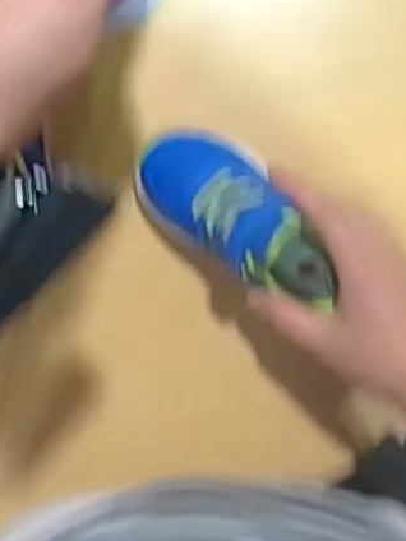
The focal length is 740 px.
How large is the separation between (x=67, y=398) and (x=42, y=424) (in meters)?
0.022

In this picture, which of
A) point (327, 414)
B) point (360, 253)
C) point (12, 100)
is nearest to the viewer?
point (12, 100)

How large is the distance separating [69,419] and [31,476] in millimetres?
42

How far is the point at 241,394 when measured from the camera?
53.0cm

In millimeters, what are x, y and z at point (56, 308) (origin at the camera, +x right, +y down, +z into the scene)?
(-99, 25, 517)

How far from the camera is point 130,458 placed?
0.528 meters

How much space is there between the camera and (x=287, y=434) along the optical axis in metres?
0.524

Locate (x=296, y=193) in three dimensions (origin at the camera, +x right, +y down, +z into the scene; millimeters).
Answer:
(57, -47, 441)

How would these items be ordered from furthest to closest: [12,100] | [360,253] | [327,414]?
[327,414]
[360,253]
[12,100]

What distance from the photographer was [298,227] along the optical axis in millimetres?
437

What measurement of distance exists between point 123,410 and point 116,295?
7.9cm

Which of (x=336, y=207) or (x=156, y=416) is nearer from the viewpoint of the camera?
(x=336, y=207)

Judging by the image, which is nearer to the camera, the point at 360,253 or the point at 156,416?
the point at 360,253

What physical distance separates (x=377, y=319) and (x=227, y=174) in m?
0.128

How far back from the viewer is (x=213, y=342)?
1.739ft

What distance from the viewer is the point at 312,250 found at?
0.440 metres

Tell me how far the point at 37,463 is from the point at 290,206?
0.242 meters

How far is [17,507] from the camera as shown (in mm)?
510

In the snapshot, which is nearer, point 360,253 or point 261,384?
point 360,253

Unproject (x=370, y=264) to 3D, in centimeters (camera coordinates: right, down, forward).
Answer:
(9.8, -0.3, 42.7)

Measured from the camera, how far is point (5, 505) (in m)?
0.509

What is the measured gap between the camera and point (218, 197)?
17.78 inches
